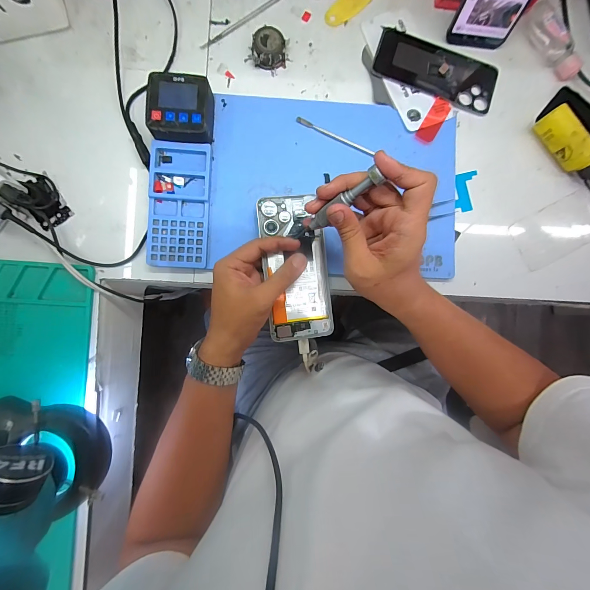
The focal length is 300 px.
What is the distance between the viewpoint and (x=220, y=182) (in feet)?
1.200

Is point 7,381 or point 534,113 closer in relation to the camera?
point 7,381

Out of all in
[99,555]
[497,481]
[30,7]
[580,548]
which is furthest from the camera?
[99,555]

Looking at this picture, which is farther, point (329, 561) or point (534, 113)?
point (534, 113)

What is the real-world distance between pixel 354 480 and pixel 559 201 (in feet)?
1.444

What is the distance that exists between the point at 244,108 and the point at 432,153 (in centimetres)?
24.4

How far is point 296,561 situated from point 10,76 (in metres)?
0.594

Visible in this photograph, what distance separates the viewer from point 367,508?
0.672ft

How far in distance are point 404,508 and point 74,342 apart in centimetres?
38.3

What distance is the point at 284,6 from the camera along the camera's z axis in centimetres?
38.8

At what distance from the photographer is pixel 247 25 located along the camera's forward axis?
38.0cm

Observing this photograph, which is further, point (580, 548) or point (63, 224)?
point (63, 224)

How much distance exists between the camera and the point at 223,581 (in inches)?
7.94

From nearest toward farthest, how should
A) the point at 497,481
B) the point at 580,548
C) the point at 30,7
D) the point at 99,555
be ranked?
the point at 580,548, the point at 497,481, the point at 30,7, the point at 99,555

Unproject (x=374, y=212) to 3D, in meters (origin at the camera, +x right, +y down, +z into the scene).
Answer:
(0.075, -0.078, 0.280)

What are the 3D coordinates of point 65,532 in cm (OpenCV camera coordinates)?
(-26.8, 27.7, 34.6)

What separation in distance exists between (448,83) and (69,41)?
0.487 metres

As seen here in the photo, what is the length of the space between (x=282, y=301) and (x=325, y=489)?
0.615 feet

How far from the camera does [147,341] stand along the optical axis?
0.726m

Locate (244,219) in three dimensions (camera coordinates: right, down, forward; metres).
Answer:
(-0.063, -0.094, 0.369)

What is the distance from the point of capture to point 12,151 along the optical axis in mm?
366

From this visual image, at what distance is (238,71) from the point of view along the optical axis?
381 millimetres

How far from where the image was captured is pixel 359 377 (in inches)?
14.90
